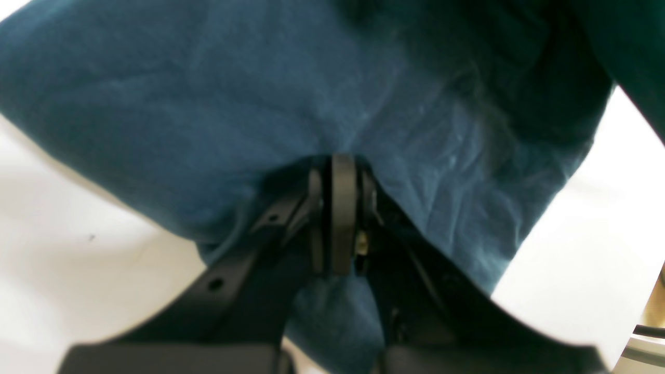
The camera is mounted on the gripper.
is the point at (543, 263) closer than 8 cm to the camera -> no
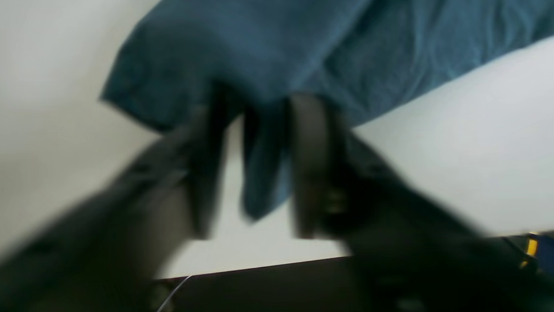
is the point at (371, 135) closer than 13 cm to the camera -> no
